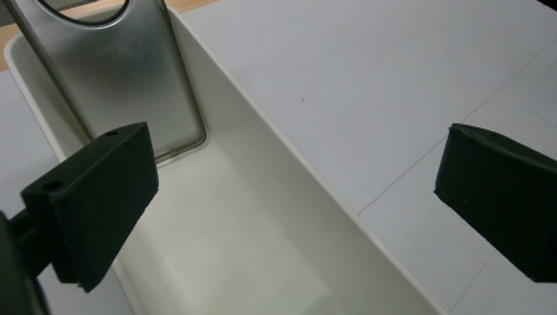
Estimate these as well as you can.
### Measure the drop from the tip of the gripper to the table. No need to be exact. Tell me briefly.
To bring its tips level with the table, the hand must descend 126 mm.

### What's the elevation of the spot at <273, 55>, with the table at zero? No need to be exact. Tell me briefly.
Relative to the table, the height of the spot at <273, 55> is 0 mm.

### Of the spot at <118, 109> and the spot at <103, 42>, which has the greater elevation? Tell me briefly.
Of the spot at <118, 109> and the spot at <103, 42>, the spot at <103, 42> is higher.

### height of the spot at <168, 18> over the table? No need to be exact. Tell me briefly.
The spot at <168, 18> is 88 mm above the table.

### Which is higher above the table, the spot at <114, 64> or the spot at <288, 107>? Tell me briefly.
The one that's higher is the spot at <114, 64>.

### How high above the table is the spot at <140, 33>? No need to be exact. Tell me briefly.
The spot at <140, 33> is 84 mm above the table.

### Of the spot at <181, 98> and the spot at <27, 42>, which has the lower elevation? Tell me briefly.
The one that's lower is the spot at <181, 98>.

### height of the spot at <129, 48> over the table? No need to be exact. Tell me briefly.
Measured up from the table, the spot at <129, 48> is at 78 mm.

